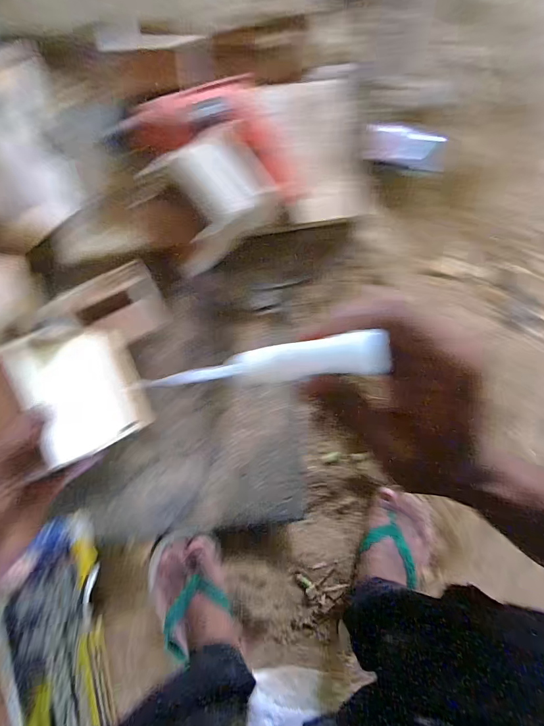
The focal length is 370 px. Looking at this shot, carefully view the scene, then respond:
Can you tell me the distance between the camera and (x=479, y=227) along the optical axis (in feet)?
2.14

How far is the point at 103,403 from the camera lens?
32.5 centimetres

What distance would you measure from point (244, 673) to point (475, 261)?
0.73 metres

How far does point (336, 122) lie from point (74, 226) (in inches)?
16.29

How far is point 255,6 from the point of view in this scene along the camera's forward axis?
0.53m

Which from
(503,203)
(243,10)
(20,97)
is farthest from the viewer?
(503,203)

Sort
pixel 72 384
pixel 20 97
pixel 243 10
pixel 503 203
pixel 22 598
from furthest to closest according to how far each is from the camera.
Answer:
1. pixel 503 203
2. pixel 243 10
3. pixel 20 97
4. pixel 22 598
5. pixel 72 384

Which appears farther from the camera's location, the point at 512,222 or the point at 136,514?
the point at 512,222

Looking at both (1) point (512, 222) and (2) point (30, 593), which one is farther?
(1) point (512, 222)

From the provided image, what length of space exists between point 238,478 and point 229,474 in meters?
0.01

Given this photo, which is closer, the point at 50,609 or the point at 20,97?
the point at 50,609

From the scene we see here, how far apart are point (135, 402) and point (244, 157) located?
319 millimetres

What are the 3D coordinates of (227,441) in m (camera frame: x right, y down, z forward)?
(-0.064, 0.114, 0.536)

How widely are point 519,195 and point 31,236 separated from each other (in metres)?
0.77

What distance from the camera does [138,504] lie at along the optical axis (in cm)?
52.8

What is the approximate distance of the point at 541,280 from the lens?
24.52 inches

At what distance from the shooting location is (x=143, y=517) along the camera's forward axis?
1.749 feet

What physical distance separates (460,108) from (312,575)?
2.603 ft

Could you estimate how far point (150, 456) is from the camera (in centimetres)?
52.1

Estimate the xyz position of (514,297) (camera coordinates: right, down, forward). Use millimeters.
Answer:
(396, -107, 601)

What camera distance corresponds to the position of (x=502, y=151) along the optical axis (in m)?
0.62

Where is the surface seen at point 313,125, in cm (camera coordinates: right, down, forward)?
(6.3, -36.0, 56.3)

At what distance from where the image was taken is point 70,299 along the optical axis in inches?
16.59
